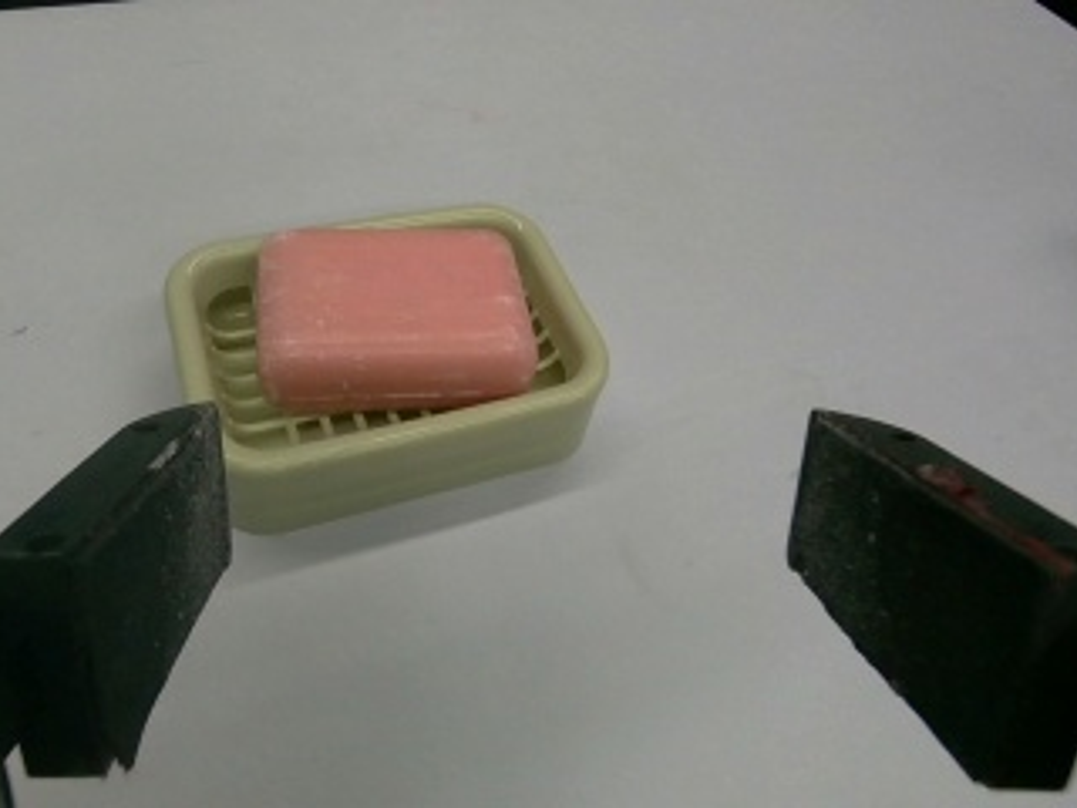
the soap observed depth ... 20.1 centimetres
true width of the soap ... 7.5 centimetres
